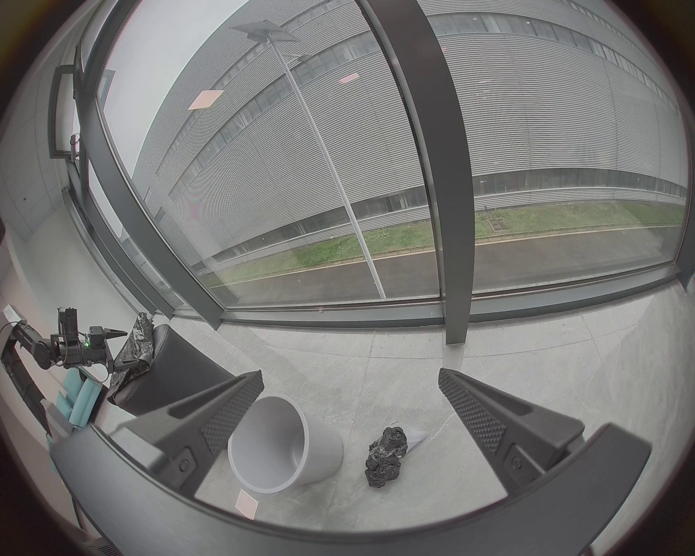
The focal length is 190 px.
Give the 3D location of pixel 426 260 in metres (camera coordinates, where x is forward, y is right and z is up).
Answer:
(0.564, 0.250, 0.058)

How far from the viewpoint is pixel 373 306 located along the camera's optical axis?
749 millimetres

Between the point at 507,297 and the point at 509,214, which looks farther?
the point at 507,297

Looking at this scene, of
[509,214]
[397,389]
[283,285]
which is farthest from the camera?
[283,285]

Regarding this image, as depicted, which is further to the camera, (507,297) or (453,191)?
(507,297)

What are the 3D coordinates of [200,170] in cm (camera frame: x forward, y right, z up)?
(52.7, -54.5, 40.4)

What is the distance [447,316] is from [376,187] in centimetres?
39.1

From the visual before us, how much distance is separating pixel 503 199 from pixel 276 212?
672 millimetres

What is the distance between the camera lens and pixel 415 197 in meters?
0.449

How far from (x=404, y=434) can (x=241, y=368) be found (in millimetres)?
804

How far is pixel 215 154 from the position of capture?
1.563 feet

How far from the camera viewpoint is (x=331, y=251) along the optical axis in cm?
64.4

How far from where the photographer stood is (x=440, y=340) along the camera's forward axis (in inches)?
22.74

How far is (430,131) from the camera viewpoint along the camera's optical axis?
8.50 inches

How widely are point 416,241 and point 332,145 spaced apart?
0.353 metres

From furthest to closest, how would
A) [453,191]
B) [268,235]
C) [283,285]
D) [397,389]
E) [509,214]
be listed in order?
[283,285] > [268,235] > [397,389] > [509,214] > [453,191]

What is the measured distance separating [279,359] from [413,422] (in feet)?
1.971

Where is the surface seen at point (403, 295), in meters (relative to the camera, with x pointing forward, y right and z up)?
(0.690, 0.209, -0.061)

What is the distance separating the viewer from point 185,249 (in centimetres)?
89.0

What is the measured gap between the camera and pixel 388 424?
1.466 ft

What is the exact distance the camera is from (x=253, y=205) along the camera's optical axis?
587 millimetres

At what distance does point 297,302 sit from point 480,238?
0.806 meters

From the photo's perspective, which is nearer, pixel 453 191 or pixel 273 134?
pixel 453 191
